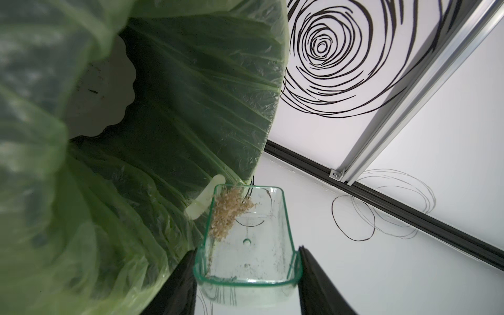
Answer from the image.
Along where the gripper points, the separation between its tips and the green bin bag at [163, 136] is 16.0 cm.
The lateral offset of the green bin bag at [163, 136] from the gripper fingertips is 11.4 cm to the left.
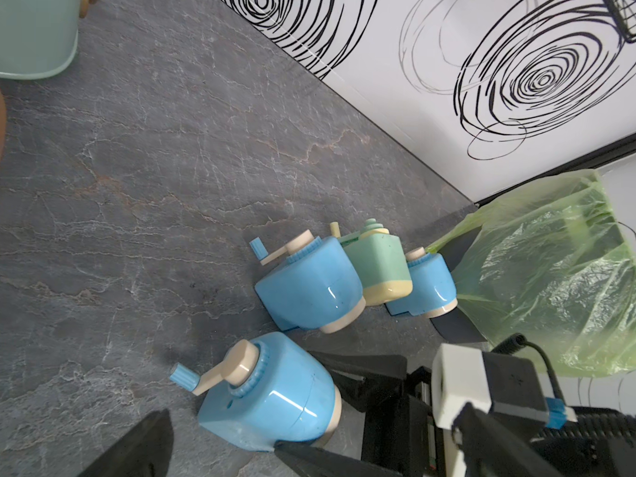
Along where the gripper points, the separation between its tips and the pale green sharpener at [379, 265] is 21.2 cm.
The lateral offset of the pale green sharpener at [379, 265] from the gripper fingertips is 6.7 cm to the right.
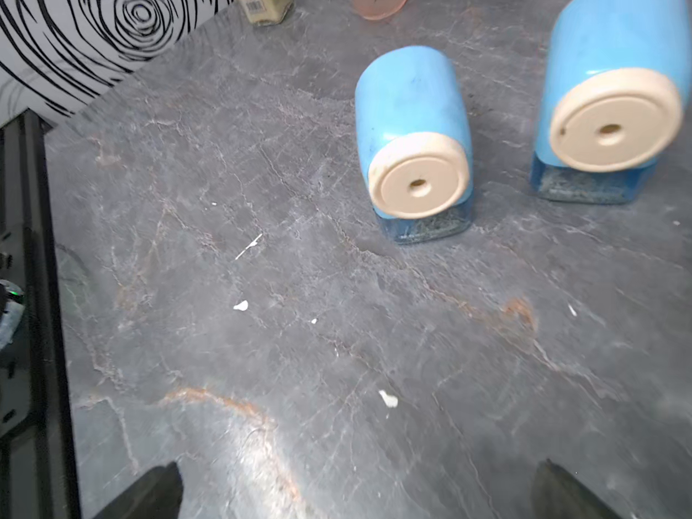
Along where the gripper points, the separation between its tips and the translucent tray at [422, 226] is 13.8 cm.
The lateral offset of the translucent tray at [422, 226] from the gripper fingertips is 3.6 cm to the right.
